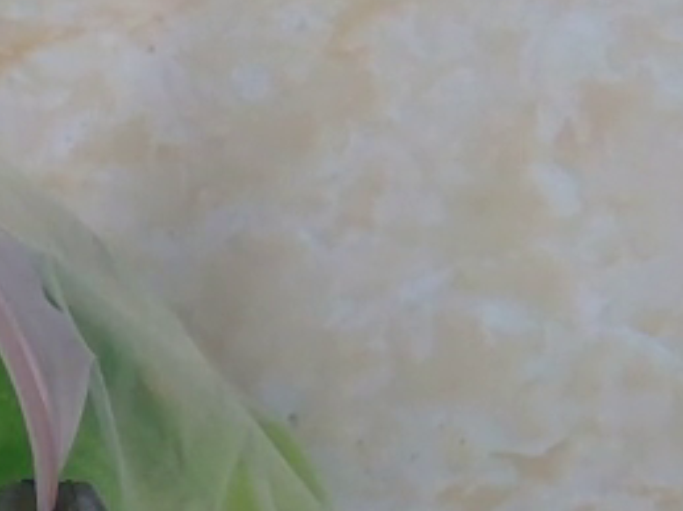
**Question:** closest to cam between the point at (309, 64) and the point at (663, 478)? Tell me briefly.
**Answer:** Should be the point at (663, 478).

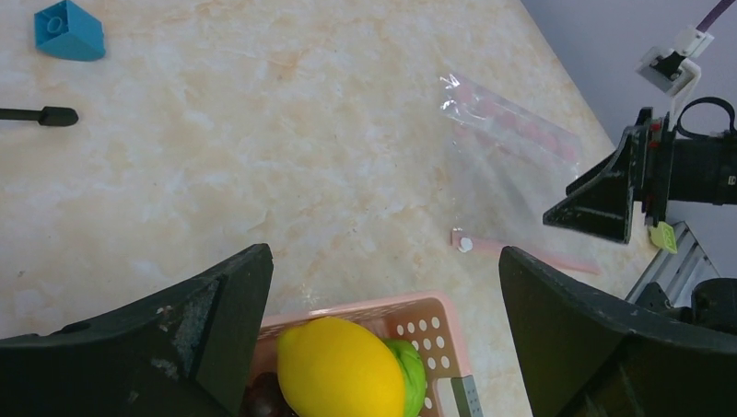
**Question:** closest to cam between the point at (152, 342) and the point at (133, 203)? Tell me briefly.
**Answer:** Should be the point at (152, 342).

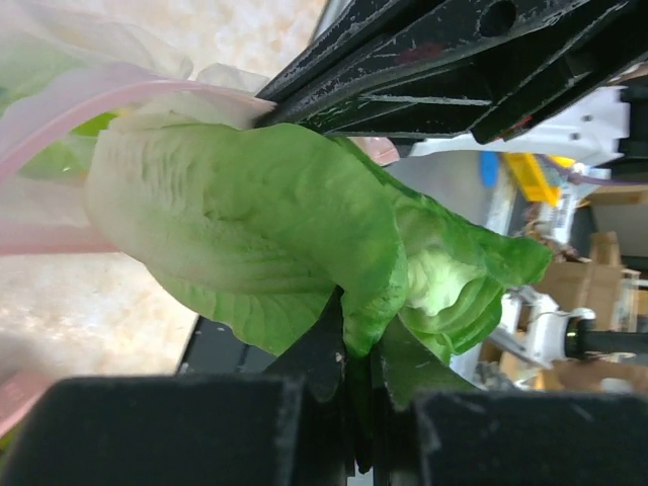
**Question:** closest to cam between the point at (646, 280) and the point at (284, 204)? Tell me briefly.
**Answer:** Should be the point at (284, 204).

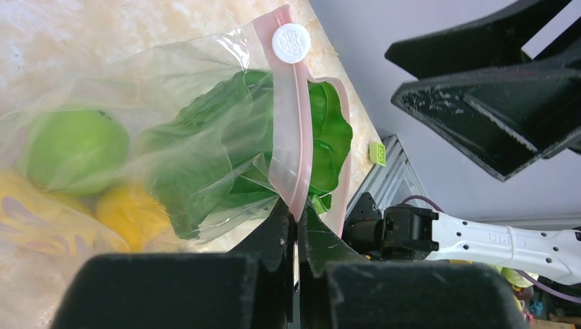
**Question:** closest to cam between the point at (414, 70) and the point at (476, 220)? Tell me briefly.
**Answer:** Should be the point at (414, 70).

